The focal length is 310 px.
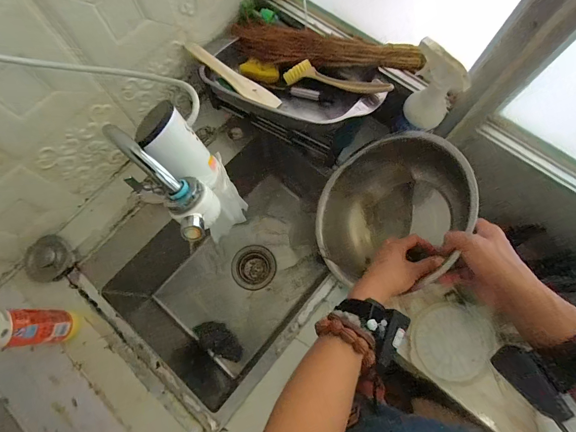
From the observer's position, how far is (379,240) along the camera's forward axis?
0.57 meters

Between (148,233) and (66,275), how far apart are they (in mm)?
163

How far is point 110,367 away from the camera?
543 mm

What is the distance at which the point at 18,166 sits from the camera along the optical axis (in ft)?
1.61

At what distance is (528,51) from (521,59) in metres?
0.01

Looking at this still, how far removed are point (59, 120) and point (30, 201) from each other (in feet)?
0.54

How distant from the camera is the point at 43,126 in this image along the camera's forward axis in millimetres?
478

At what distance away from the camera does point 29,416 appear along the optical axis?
52.3 cm

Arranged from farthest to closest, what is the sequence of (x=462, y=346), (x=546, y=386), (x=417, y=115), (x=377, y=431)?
(x=462, y=346) → (x=417, y=115) → (x=377, y=431) → (x=546, y=386)

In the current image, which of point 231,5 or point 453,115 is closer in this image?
point 453,115

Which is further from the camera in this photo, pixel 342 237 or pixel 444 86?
pixel 342 237

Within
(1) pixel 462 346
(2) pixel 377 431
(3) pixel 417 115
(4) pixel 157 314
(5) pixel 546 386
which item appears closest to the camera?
(5) pixel 546 386

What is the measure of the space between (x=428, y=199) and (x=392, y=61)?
0.24 m

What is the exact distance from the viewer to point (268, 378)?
538 mm

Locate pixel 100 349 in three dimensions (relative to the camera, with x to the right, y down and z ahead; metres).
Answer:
(-0.333, 0.237, 0.550)

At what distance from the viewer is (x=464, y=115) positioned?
51.4 cm

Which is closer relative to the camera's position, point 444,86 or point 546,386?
point 546,386

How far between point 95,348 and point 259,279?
0.37 m

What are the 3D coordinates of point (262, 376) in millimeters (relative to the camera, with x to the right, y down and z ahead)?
(-44, 279, 539)

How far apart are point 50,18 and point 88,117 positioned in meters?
0.16

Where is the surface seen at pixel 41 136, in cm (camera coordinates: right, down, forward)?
(-38.4, -12.5, 48.5)

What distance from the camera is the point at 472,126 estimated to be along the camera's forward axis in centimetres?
52.5

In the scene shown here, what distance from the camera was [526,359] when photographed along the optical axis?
31.9 cm
